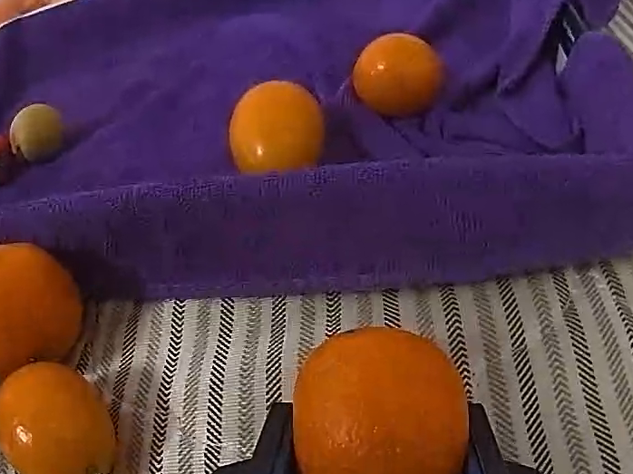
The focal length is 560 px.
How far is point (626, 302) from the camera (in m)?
0.144
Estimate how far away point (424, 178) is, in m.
0.133
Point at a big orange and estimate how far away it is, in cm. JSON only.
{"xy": [377, 395], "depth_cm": 9.9}
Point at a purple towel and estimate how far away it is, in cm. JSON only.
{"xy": [529, 166], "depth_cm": 13.0}
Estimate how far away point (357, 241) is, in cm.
14.3
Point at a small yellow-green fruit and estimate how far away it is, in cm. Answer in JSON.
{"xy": [35, 133], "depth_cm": 21.0}
